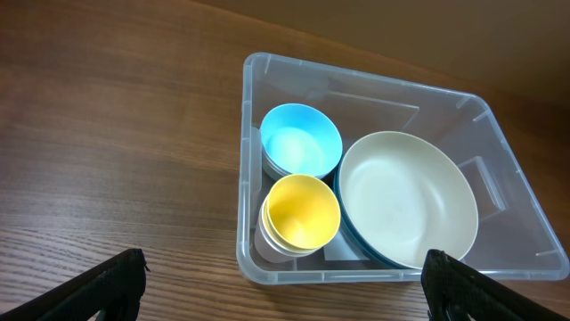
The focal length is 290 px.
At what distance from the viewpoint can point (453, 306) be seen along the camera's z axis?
80mm

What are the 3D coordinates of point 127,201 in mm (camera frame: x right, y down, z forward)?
(-199, 51, 363)

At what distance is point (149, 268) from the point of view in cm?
33.2

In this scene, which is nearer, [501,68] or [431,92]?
[431,92]

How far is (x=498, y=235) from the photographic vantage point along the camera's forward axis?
0.40 m

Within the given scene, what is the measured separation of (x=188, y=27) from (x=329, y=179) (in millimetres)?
397

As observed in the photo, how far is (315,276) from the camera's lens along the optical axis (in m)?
0.26

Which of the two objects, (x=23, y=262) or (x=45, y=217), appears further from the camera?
(x=45, y=217)

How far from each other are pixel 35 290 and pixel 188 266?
150 mm

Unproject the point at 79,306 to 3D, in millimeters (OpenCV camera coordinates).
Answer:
(-48, 34, 66)

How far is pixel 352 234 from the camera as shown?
1.196ft

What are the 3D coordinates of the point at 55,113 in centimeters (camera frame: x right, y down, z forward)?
(-31.7, -6.6, 39.4)

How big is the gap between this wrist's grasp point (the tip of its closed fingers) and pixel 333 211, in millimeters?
209

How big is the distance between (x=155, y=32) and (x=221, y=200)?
1.127ft

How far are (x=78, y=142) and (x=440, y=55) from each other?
0.74m

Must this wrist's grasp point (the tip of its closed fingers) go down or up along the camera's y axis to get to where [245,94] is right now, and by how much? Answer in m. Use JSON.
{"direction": "up", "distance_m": 0.110}

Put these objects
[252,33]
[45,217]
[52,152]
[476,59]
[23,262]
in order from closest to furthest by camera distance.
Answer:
1. [23,262]
2. [45,217]
3. [52,152]
4. [252,33]
5. [476,59]

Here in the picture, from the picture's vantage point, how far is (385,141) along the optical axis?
0.44 meters

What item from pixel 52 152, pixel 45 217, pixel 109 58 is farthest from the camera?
pixel 109 58

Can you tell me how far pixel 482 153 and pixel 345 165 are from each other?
8.73 inches

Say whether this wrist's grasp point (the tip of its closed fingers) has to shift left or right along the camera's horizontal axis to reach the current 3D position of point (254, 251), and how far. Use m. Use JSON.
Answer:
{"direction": "left", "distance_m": 0.039}

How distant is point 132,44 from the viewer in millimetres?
492

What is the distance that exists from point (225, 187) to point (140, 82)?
22.4cm

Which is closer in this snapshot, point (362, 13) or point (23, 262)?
point (23, 262)

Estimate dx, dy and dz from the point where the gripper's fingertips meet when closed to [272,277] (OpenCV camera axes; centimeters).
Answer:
(-1.0, 6.8, 15.8)

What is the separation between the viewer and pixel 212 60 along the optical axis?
522 millimetres

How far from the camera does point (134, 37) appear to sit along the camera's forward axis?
1.639 feet
